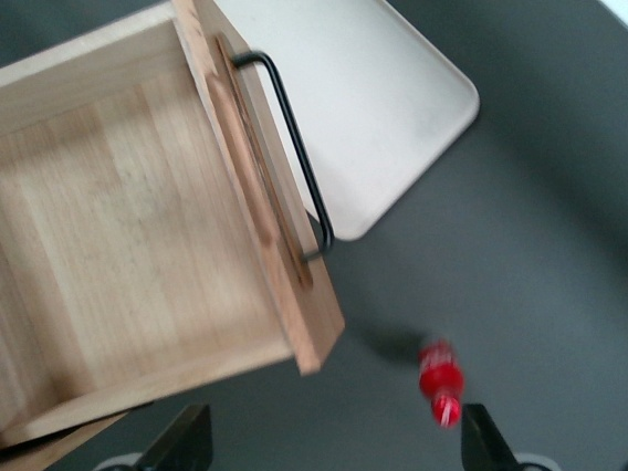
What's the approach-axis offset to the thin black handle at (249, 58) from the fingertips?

Estimated 190 millimetres.

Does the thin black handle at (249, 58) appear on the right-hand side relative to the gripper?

No.

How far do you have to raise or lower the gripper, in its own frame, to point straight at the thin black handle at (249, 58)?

It's 188 millimetres up.

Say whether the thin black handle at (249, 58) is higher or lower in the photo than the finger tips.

The thin black handle at (249, 58) is higher in the photo.

